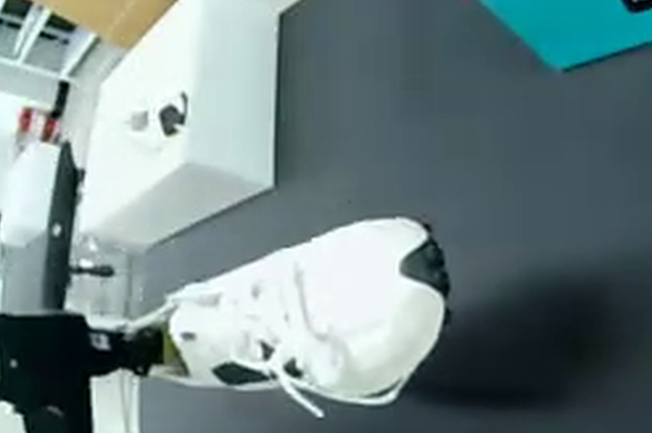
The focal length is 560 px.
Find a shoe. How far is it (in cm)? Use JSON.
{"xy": [333, 318], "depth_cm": 32.3}
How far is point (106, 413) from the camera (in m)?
2.980
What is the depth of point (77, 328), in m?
0.363
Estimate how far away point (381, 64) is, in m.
0.626
